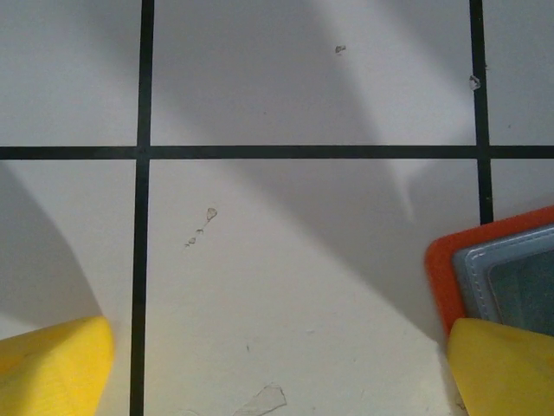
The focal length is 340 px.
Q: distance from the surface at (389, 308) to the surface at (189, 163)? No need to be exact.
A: Looks like 7 centimetres.
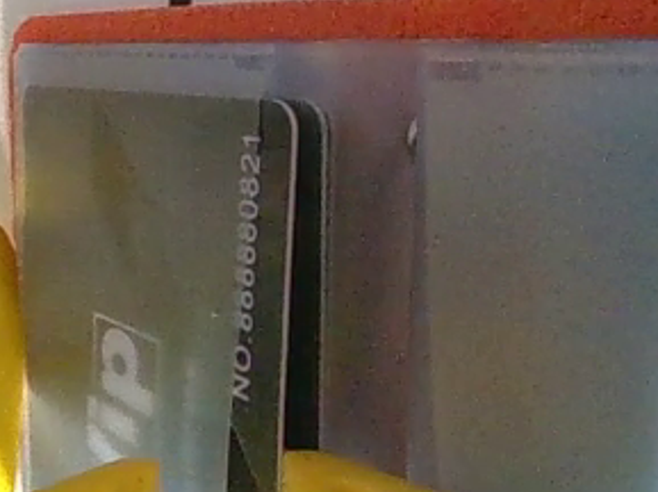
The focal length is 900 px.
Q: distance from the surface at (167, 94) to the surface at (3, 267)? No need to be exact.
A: Looks like 4 centimetres.
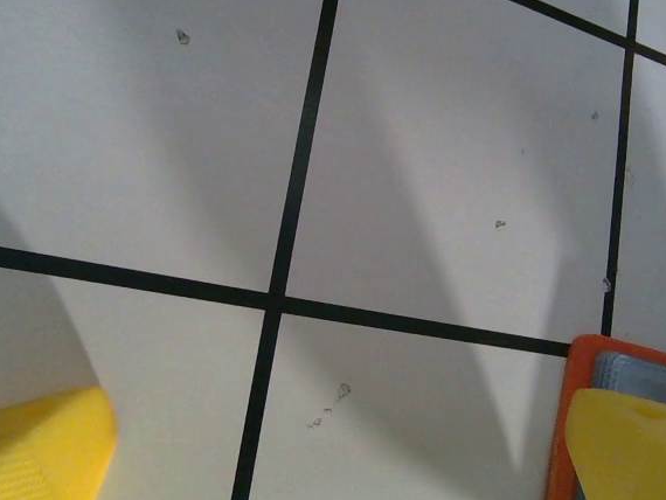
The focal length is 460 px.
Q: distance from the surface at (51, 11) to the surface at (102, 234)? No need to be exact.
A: Looks like 5 centimetres.
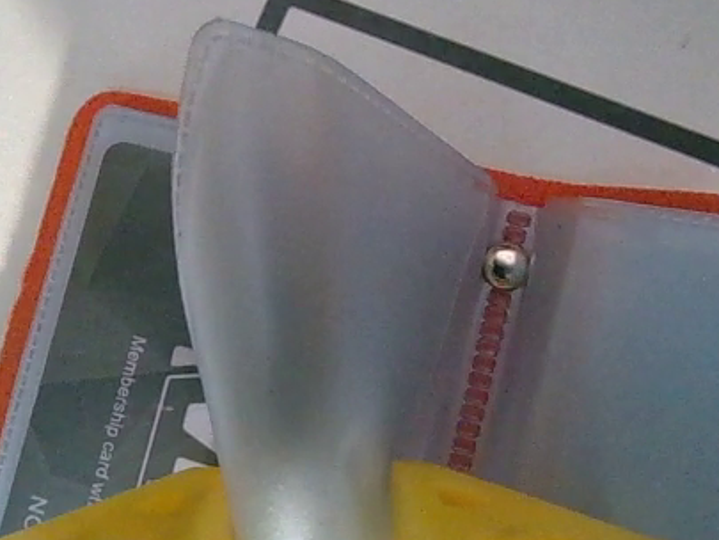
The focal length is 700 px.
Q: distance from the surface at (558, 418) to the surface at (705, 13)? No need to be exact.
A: Looks like 7 centimetres.
